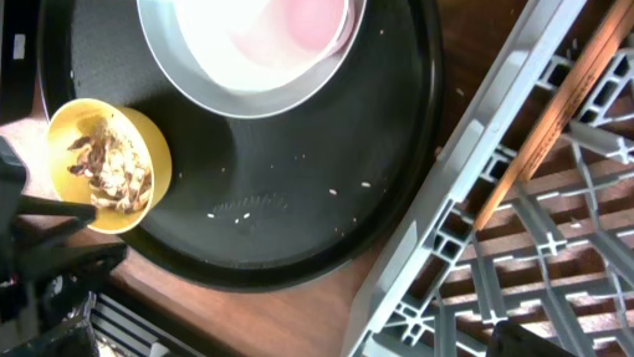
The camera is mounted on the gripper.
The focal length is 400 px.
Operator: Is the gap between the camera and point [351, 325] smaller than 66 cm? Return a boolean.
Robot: True
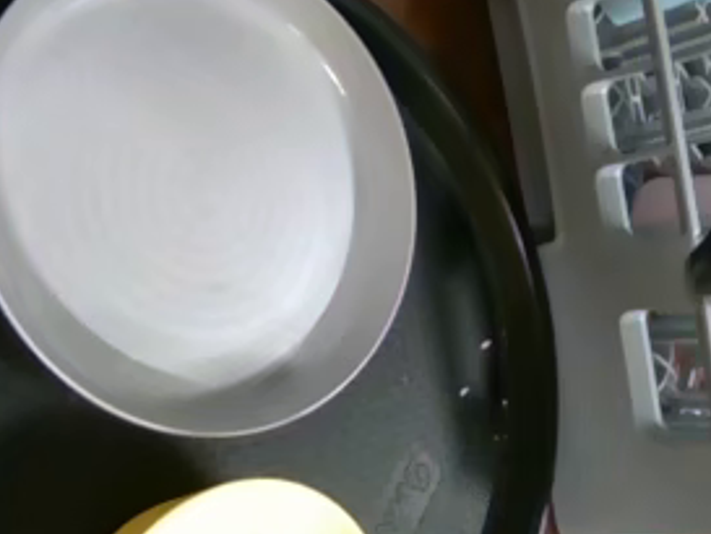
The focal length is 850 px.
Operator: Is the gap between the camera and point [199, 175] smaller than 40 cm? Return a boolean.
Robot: True
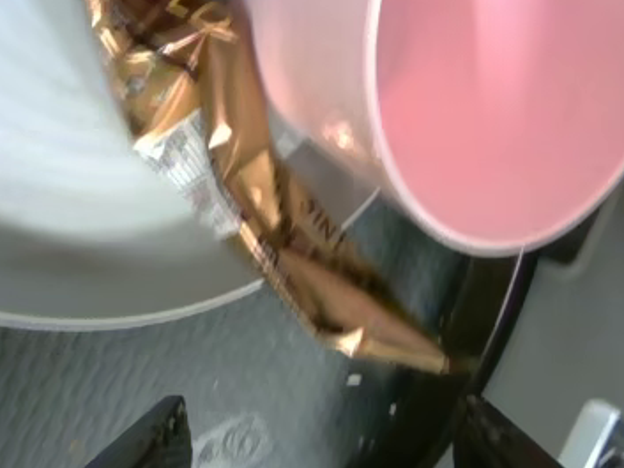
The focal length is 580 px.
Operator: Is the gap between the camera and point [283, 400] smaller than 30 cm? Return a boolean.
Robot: True
